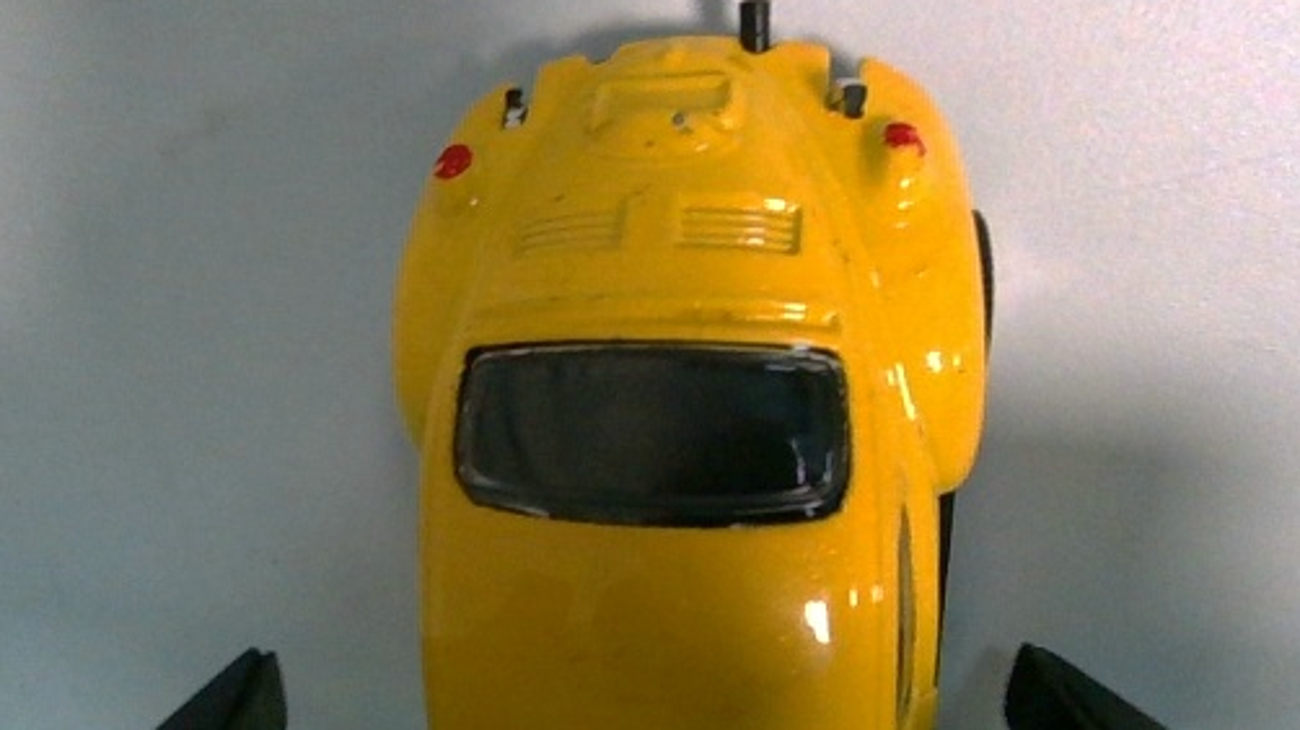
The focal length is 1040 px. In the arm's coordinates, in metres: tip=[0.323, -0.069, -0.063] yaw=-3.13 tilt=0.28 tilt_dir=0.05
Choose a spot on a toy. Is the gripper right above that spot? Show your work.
Toy: at (679, 583)
Going straight down, the gripper lands at: (625, 657)
Gap right in the image ≈ 0.006 m
Gap up in the image ≈ 0.028 m
Image right, in the arm's axes = (cos(yaw), sin(yaw)) = (cos(-3.13), sin(-3.13)) = (-1.000, -0.012)
Image up, in the arm's axes = (-sin(yaw), cos(yaw)) = (0.012, -1.000)
Move = gap right × image right + gap up × image up = 0.006 × (-1.000, -0.012) + 0.028 × (0.012, -1.000) = (-0.006, -0.028) m
New position = tip + move = (0.323, -0.069) + (-0.006, -0.028) = (0.317, -0.097) m
Length of the move = √((-0.006)² + (-0.028)²) = 0.029 m
Lined up (within 0.02 m)? 0.029 ≥ 0.02, so no
